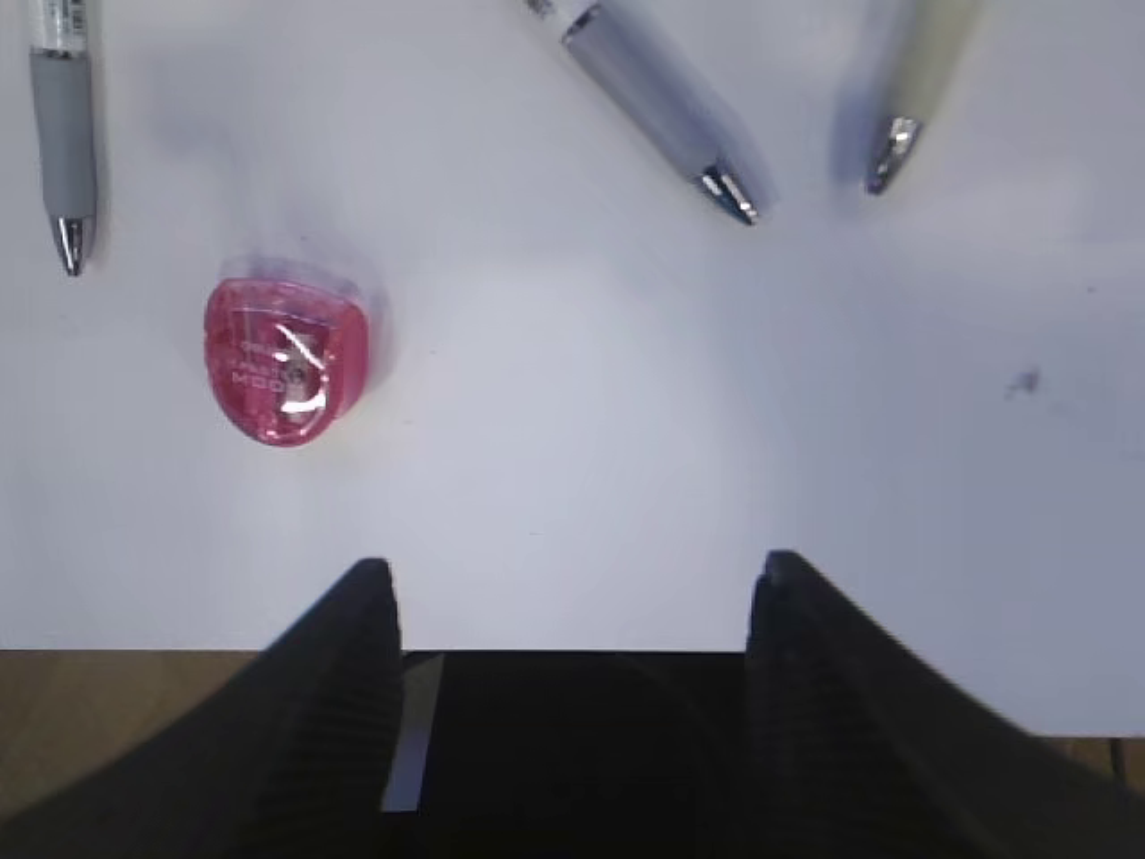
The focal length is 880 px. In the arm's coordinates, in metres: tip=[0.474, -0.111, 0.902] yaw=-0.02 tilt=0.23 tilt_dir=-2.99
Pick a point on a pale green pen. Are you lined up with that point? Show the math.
Pale green pen: pixel (913, 81)
Spot straight below the gripper: (657, 312)
Gap right in the picture ≈ 0.049 m
Gap up in the picture ≈ 0.054 m
Picture right, in the arm's axes = (cos(yaw), sin(yaw)) = (cos(-0.02), sin(-0.02)) = (1.000, -0.020)
Picture up, in the arm's axes = (-sin(yaw), cos(yaw)) = (0.020, 1.000)
Move = gap right · picture right + gap up · picture up = 0.049 · (1.000, -0.020) + 0.054 · (0.020, 1.000) = (0.050, 0.053) m
Goal = tip + move = (0.474, -0.111) + (0.050, 0.053) = (0.524, -0.058) m
Length of the move = √(0.050² + 0.053²) = 0.073 m
Lined up (within 0.02 m)? 0.073 ≥ 0.02, so no
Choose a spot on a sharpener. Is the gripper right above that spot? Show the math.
Sharpener: pixel (288, 358)
Spot straight below the gripper: (657, 312)
Gap right in the picture ≈ -0.088 m
Gap up in the picture ≈ -0.013 m
Picture right, in the arm's axes = (cos(yaw), sin(yaw)) = (cos(-0.02), sin(-0.02)) = (1.000, -0.020)
Picture up, in the arm's axes = (-sin(yaw), cos(yaw)) = (0.020, 1.000)
Move = gap right · picture right + gap up · picture up = -0.088 · (1.000, -0.020) + (-0.013) · (0.020, 1.000) = (-0.088, -0.011) m
Goal = tip + move = (0.474, -0.111) + (-0.088, -0.011) = (0.386, -0.122) m
Length of the move = √((-0.088)² + (-0.011)²) = 0.089 m
Lined up (within 0.02 m)? 0.089 ≥ 0.02, so no
